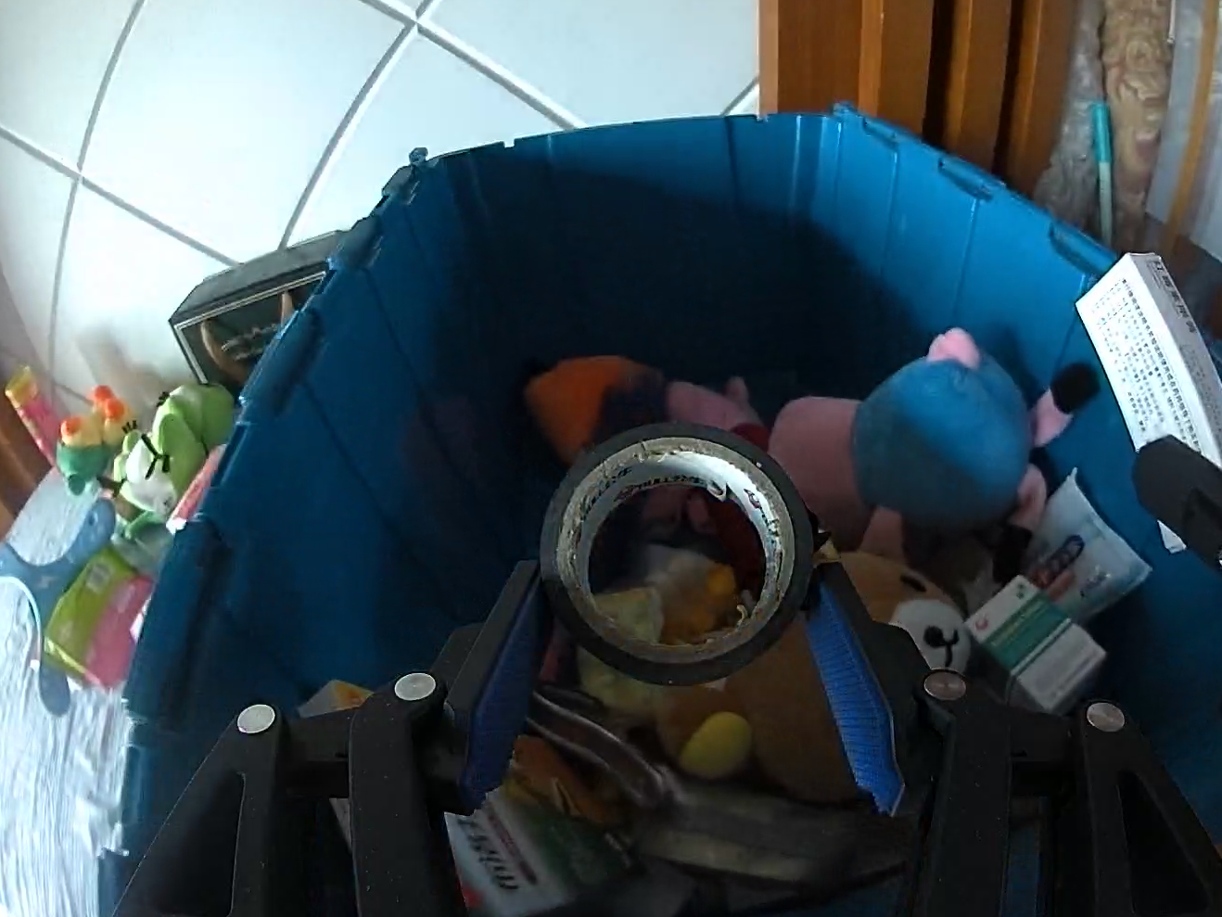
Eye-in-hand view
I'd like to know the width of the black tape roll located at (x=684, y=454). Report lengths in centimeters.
Around 5.2 centimeters.
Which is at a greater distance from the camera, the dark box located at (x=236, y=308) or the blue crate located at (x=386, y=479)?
The dark box.
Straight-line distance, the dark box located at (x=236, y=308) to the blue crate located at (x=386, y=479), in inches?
Around 21.8 inches.
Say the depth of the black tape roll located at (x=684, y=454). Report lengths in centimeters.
Around 11.8 centimeters.
